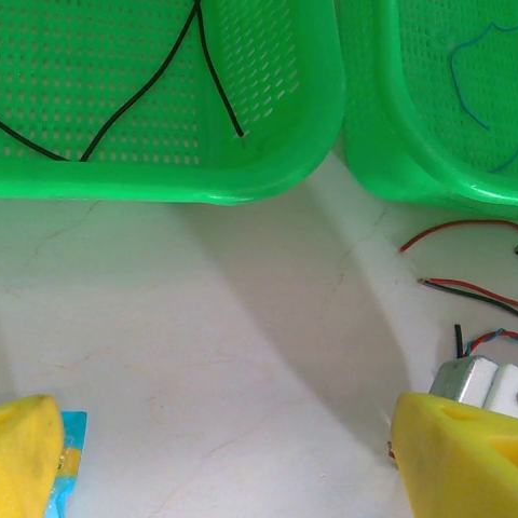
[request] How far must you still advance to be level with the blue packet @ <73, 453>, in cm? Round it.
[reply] The blue packet @ <73, 453> is 7 centimeters ahead.
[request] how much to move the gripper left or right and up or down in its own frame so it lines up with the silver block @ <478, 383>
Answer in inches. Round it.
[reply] Shift 4 inches right and 2 inches down.
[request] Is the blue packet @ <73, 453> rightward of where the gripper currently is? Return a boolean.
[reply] false
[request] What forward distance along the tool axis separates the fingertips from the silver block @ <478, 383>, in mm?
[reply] About 63 millimeters along the axis.
